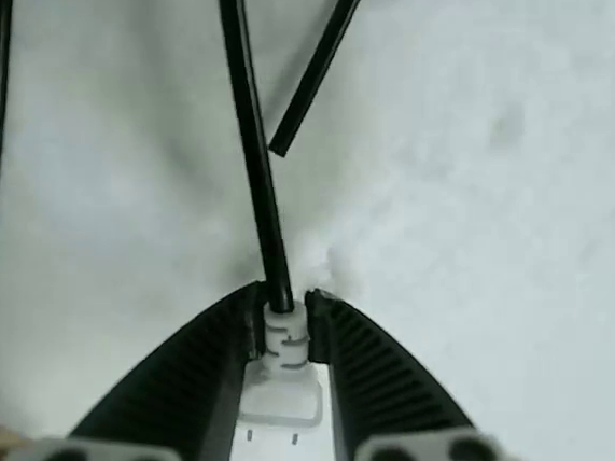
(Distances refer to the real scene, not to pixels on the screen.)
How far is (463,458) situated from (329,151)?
0.080 meters

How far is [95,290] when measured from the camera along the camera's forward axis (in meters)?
0.146

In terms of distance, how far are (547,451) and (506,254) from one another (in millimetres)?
85

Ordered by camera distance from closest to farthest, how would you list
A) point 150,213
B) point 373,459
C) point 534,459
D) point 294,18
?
point 373,459 → point 294,18 → point 150,213 → point 534,459

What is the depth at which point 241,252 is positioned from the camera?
0.142m

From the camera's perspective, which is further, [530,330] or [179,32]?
[530,330]

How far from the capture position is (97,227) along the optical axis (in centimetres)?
13.8

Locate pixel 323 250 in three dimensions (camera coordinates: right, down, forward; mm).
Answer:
(5, 6, 142)

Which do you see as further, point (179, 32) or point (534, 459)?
point (534, 459)

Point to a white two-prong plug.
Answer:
(279, 381)

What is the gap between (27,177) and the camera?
13.1 cm

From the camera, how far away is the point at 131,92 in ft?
0.400

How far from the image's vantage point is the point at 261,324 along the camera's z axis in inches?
4.92

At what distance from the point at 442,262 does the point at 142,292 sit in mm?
90

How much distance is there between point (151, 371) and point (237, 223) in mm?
52

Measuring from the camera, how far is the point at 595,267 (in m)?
0.146

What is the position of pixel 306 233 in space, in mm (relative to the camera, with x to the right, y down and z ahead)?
(0, 1, 140)

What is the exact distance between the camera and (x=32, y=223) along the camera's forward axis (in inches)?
5.37
